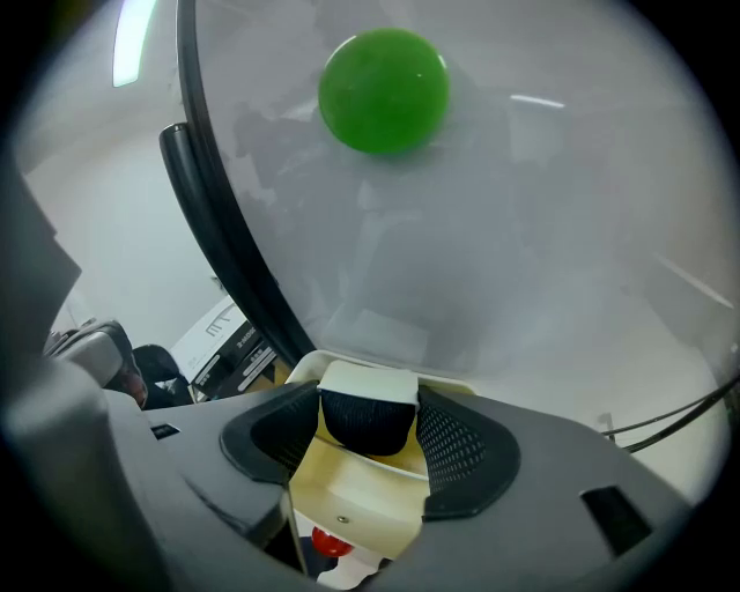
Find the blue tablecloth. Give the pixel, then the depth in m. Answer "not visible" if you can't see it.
not visible
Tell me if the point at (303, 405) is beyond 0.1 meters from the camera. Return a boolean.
false
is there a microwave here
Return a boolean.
false
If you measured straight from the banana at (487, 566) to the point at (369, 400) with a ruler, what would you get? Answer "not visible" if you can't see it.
not visible
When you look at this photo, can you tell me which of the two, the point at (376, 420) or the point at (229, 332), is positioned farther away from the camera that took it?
Given the point at (376, 420) and the point at (229, 332), the farther one from the lens is the point at (229, 332).
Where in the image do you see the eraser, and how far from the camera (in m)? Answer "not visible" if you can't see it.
(367, 417), 0.067 meters
